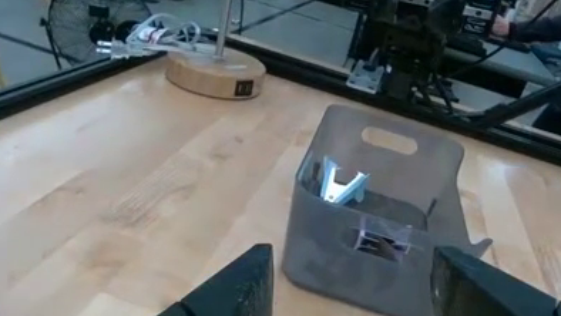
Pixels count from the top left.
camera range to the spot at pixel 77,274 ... 0.306 m
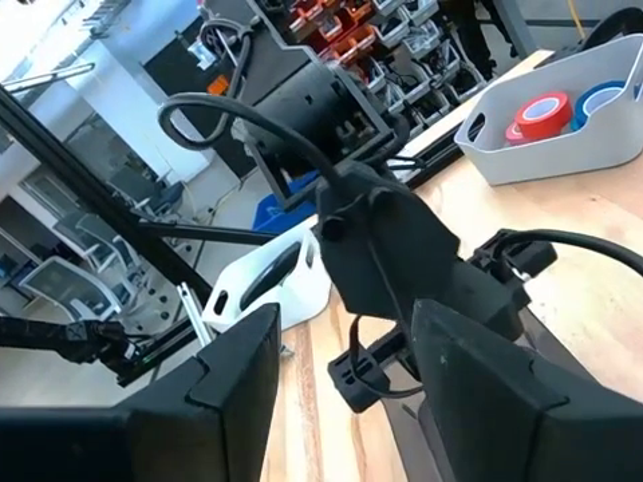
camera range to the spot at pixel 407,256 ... 0.212 m
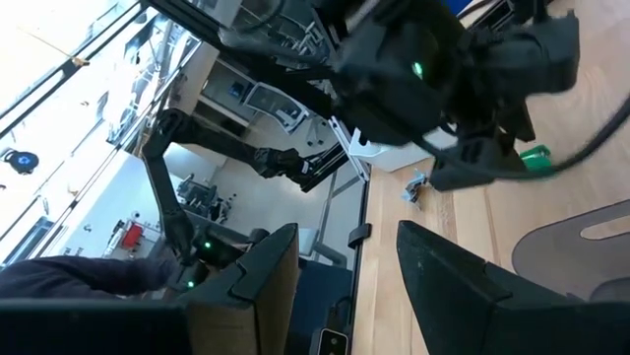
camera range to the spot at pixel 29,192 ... 3.656 m
